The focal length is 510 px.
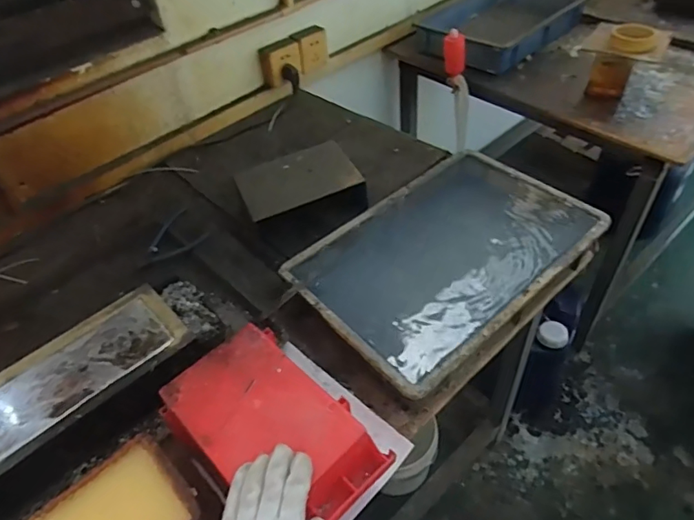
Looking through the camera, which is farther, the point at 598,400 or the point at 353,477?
the point at 598,400

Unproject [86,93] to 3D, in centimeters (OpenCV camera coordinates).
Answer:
(-51.1, -32.8, 99.6)

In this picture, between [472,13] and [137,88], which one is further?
[472,13]

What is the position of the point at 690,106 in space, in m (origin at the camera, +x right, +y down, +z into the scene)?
(0.790, -0.355, 1.166)

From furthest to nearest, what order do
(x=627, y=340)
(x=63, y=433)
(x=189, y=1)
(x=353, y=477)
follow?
(x=627, y=340) → (x=189, y=1) → (x=63, y=433) → (x=353, y=477)

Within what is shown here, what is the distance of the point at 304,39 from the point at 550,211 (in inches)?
30.64

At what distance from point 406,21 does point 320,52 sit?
341 mm

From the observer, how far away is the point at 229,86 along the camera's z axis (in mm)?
1206

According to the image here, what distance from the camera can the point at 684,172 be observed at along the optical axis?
1.84m

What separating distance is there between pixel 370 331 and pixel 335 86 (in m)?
0.91

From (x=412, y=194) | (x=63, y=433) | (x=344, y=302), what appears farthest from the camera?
(x=412, y=194)

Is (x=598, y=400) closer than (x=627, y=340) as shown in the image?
Yes

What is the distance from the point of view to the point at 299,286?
74.3cm

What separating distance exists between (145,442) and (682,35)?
168.0cm

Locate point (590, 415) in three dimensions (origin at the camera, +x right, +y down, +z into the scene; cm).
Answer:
(72.2, 46.3, 150.3)

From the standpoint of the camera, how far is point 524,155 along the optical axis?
8.035ft

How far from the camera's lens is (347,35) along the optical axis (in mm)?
1374

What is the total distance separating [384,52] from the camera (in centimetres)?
150.0

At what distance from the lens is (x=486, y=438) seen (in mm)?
1312

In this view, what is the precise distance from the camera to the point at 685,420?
58.21 inches

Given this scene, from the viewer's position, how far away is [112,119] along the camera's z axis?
3.493 feet

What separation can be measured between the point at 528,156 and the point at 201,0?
1.81 meters

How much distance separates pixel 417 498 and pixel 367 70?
3.824 feet
